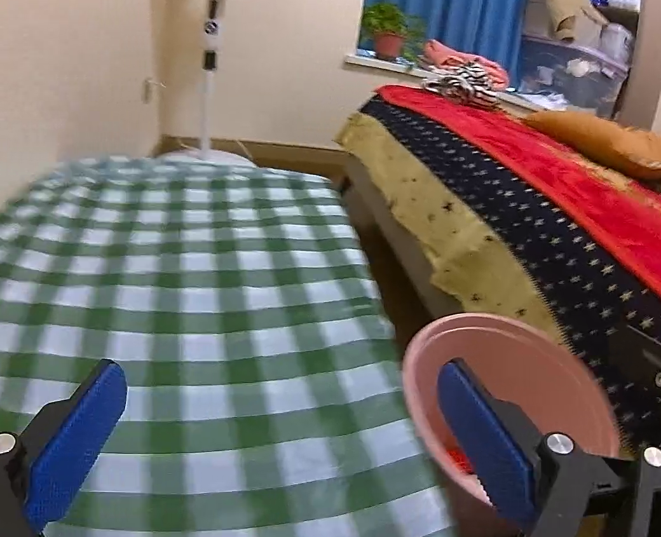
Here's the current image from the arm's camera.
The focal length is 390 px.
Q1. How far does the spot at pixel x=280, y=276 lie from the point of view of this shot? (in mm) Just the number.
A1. 394

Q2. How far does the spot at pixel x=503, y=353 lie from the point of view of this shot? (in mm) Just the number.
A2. 432

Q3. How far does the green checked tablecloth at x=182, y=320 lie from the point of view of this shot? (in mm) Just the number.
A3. 320

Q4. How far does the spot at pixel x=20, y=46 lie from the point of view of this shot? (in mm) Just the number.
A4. 342

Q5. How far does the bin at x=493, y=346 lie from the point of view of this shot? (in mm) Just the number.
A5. 433

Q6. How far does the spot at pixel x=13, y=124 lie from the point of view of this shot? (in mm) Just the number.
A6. 379

